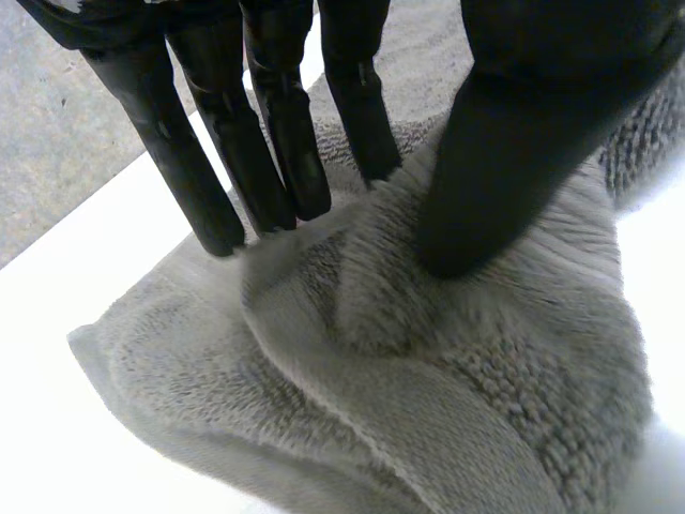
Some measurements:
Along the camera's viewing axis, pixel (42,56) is 0.475 meters out.
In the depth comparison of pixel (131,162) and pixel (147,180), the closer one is pixel (147,180).
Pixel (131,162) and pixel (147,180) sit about 0.114 meters from each other.
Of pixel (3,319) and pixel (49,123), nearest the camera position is pixel (3,319).
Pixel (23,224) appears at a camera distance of 0.516 meters.
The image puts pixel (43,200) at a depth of 0.519 meters.
